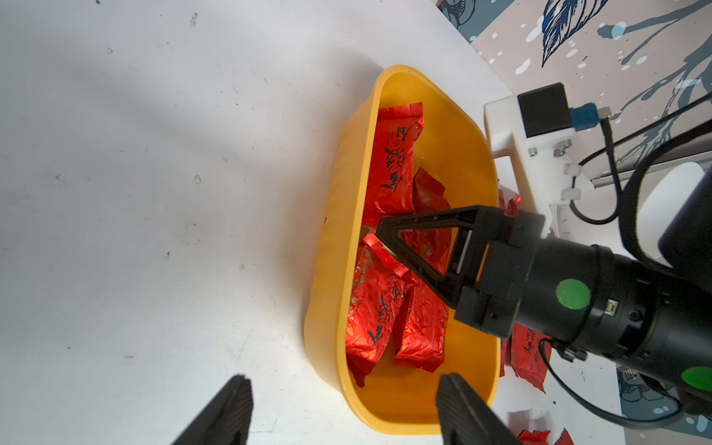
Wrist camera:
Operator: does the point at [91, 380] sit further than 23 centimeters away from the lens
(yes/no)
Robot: No.
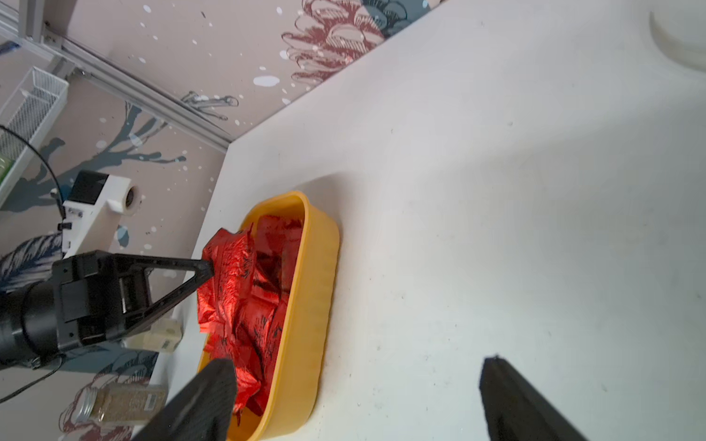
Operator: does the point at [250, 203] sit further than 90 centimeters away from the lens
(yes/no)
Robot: No.
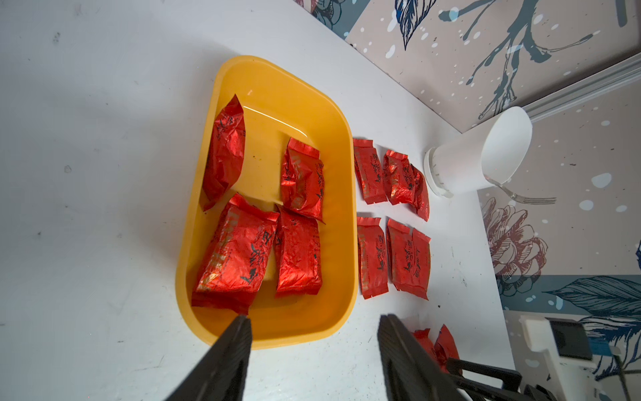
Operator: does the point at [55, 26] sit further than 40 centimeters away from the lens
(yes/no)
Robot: No.
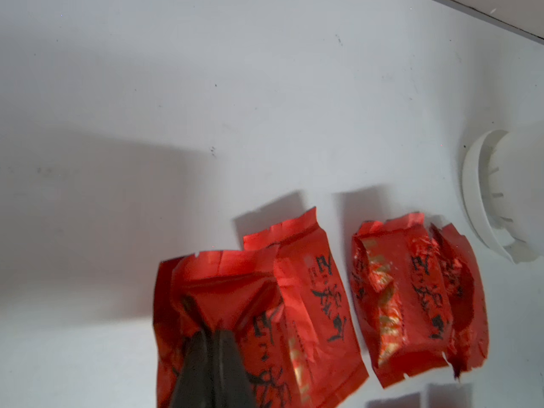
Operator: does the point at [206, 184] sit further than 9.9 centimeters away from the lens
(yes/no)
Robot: Yes.
